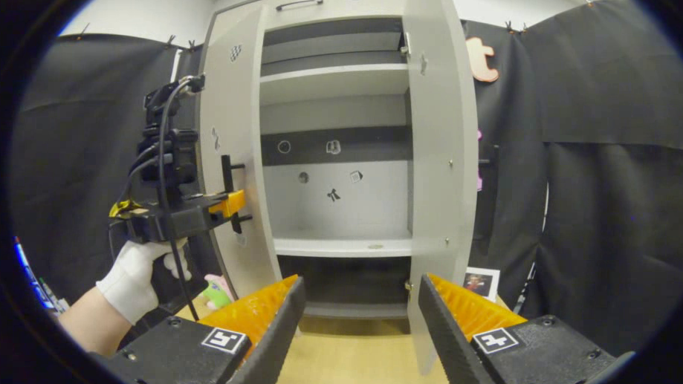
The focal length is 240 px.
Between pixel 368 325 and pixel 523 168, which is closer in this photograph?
pixel 368 325

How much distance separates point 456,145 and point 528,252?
1232 mm

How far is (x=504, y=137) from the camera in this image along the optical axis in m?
0.88

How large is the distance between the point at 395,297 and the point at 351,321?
0.589 feet

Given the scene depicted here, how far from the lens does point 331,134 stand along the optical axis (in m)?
0.74

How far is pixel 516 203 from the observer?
3.033 ft

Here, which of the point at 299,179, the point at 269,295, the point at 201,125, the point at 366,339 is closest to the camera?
the point at 269,295

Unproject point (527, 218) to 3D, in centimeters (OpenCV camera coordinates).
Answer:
(91.9, 15.7, 92.5)

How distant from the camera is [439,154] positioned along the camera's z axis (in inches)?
10.92

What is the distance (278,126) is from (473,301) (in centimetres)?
77.6

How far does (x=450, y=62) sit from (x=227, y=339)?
29.1 cm

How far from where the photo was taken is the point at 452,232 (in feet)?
0.77

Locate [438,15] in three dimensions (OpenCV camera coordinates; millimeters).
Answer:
(104, -228, 182)

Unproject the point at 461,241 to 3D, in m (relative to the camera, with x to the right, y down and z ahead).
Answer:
(0.118, 0.057, 0.211)

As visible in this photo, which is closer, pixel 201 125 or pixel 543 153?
pixel 201 125

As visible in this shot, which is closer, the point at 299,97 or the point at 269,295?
the point at 269,295

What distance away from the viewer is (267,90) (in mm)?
516

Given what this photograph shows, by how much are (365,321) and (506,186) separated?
35.14 inches

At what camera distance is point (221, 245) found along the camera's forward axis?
1.764ft

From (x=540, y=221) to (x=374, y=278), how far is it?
921 mm

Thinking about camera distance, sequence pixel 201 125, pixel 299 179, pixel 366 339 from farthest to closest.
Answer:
pixel 299 179 → pixel 366 339 → pixel 201 125

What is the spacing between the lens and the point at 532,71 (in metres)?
0.77

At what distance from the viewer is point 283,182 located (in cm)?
80.0
